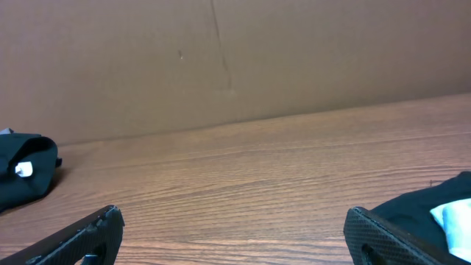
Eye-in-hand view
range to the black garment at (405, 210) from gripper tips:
11.4 inches
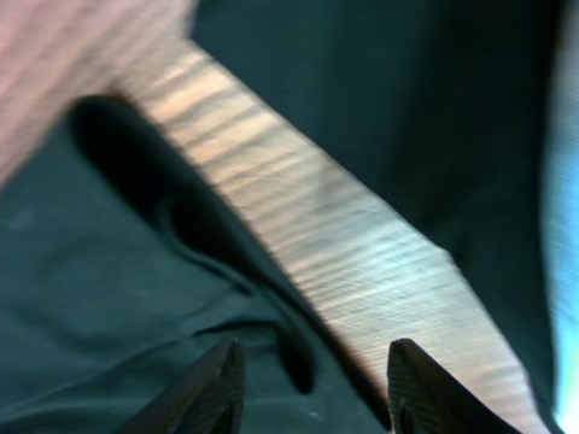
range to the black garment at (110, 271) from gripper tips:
5.0 inches
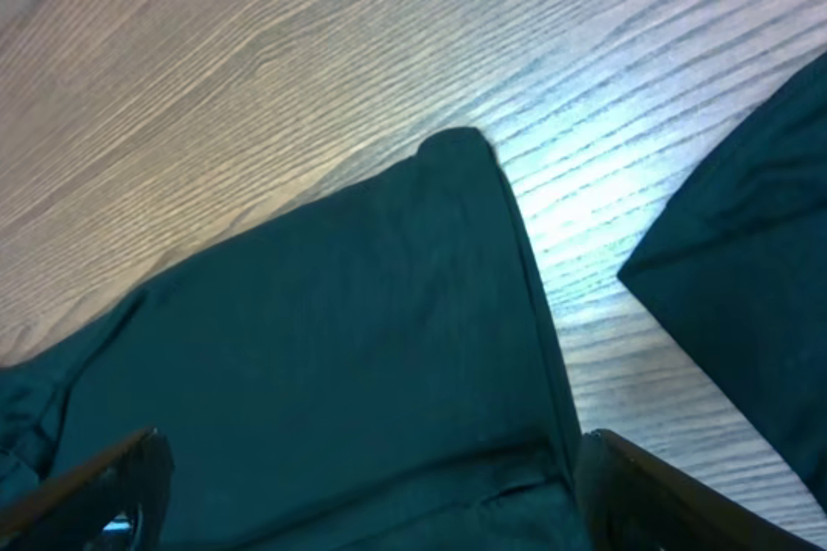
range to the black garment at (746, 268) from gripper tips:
7.7 inches
